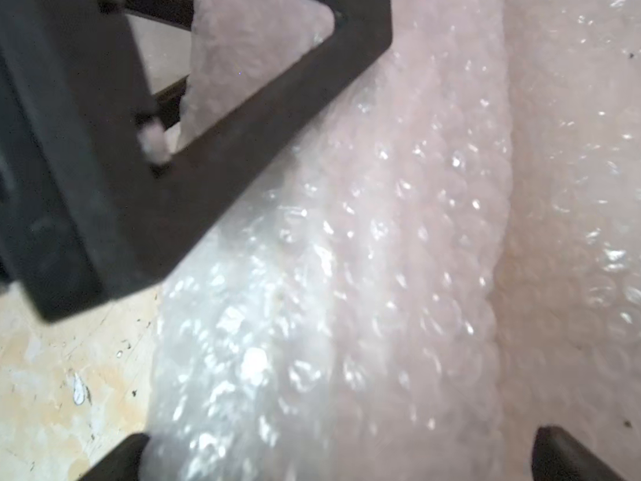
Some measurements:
When pixel [267, 143] and pixel [639, 55] are compared by camera distance, the farther is pixel [639, 55].
Looking at pixel [144, 277] and pixel [98, 407], the one further back is pixel [98, 407].
Pixel [98, 407] and pixel [562, 434] are 8.4 inches apart.
distance from pixel [267, 143] to pixel [183, 184] is roughly 0.7 inches
